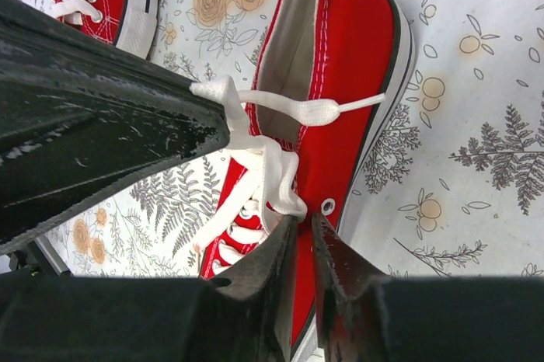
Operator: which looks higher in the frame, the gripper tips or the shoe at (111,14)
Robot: the shoe at (111,14)
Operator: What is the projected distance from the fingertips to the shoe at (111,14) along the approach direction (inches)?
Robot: about 7.3 inches
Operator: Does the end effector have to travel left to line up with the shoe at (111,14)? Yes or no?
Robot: yes
